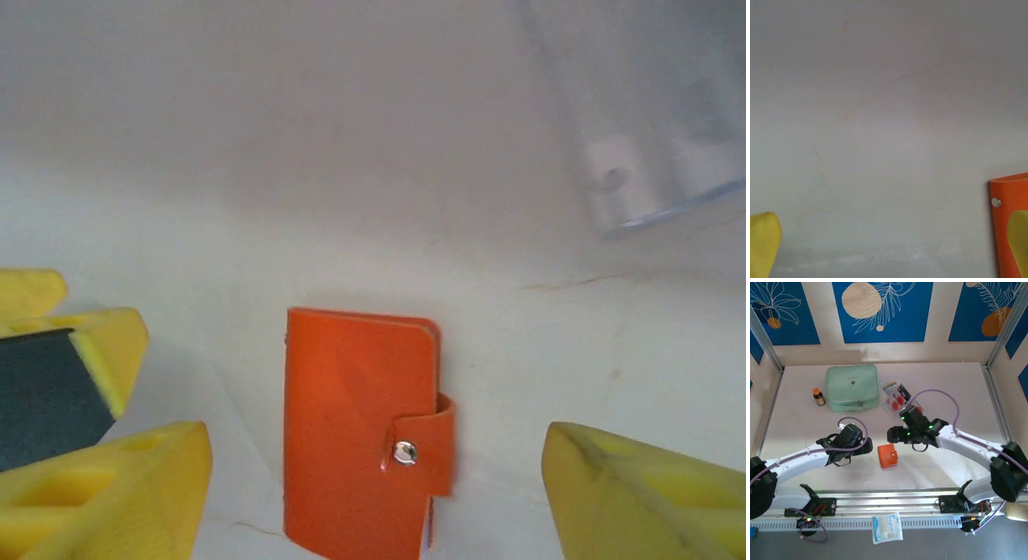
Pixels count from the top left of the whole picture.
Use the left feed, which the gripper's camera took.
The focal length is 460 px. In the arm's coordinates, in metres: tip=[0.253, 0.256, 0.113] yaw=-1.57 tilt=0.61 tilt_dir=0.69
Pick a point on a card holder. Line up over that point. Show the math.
Card holder: at (362, 432)
Where the gripper would land: (476, 362)
Error right in the image ~ -0.044 m
Error up in the image ~ -0.031 m
Image right, in the arm's axes = (cos(yaw), sin(yaw)) = (cos(-1.57), sin(-1.57)) = (0.001, -1.000)
Image up, in the arm's axes = (-sin(yaw), cos(yaw)) = (1.000, 0.001)
Move = error right * image right + error up * image up = -0.044 * (0.001, -1.000) + (-0.031) * (1.000, 0.001) = (-0.031, 0.044) m
New position = tip + move = (0.253, 0.256) + (-0.031, 0.044) = (0.222, 0.300) m
Distance to move = sqrt((-0.031)**2 + 0.044**2) = 0.054 m
Lined up before the move (within 0.02 m)? 0.054 >= 0.02, so no
